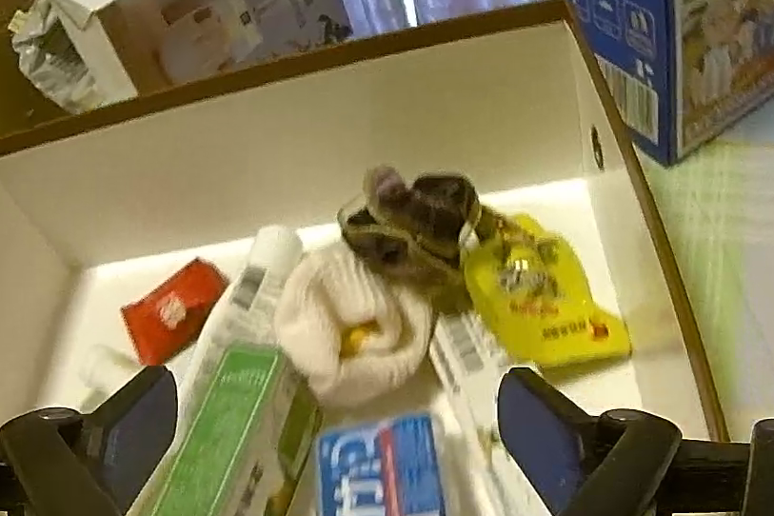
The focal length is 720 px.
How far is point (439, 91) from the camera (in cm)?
34.4
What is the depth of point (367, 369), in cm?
28.7
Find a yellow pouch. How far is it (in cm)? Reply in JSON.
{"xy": [526, 283], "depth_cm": 30.4}
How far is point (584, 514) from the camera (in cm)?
6.9
